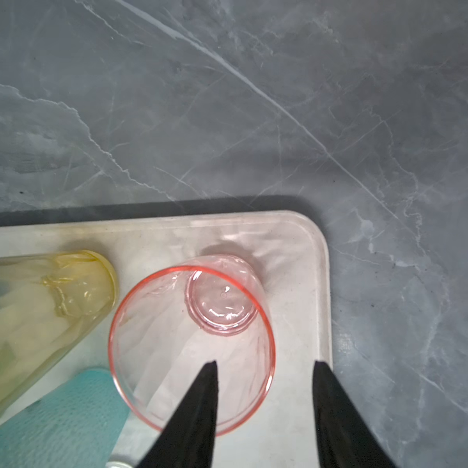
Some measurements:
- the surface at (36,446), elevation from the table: 7.9 cm
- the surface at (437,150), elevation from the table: 0.0 cm
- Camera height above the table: 21.7 cm
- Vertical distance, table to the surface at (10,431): 7.6 cm
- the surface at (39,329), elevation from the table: 8.5 cm
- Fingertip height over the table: 12.7 cm
